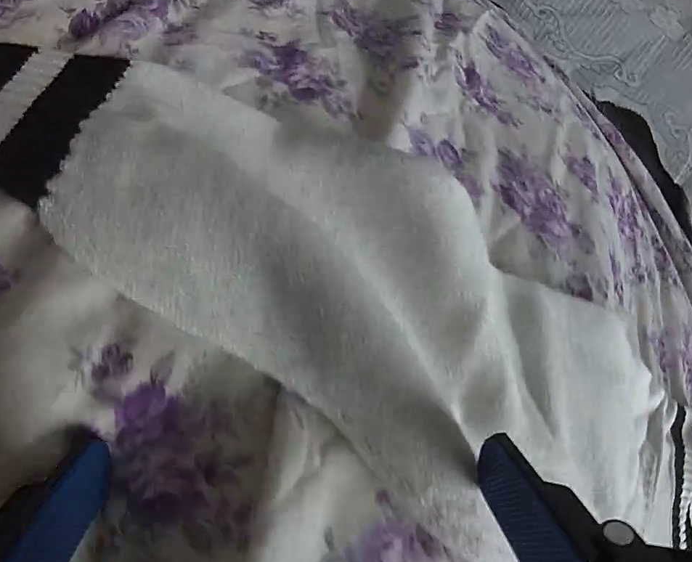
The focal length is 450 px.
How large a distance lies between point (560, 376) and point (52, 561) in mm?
191

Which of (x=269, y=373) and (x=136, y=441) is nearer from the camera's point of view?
(x=136, y=441)

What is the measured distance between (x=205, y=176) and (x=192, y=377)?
0.054 m

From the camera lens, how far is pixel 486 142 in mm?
242

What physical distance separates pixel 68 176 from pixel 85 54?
0.059 metres

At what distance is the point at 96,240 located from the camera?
0.104m

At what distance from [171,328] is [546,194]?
0.223 meters

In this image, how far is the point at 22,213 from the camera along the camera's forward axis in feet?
0.324

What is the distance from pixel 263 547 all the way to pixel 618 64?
0.592 meters

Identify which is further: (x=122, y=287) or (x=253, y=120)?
(x=253, y=120)

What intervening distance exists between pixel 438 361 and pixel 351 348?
3.5 centimetres

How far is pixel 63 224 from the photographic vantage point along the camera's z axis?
102mm

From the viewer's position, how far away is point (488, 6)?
372mm

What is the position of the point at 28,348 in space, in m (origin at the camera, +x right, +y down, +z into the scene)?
(-0.075, 0.015, 0.085)

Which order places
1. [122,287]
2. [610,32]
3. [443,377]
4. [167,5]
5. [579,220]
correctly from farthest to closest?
[610,32]
[579,220]
[167,5]
[443,377]
[122,287]

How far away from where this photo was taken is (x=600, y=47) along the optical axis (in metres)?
0.422

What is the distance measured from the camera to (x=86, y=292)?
0.098 m

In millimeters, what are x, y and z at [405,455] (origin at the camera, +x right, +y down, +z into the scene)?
(17, 46, 112)

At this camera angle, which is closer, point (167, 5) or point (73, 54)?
point (73, 54)

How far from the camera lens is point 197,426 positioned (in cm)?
10.0

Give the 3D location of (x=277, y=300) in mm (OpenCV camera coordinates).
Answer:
(-18, 5, 117)

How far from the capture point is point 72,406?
8.7cm

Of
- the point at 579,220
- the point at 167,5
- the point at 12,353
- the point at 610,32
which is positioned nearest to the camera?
the point at 12,353
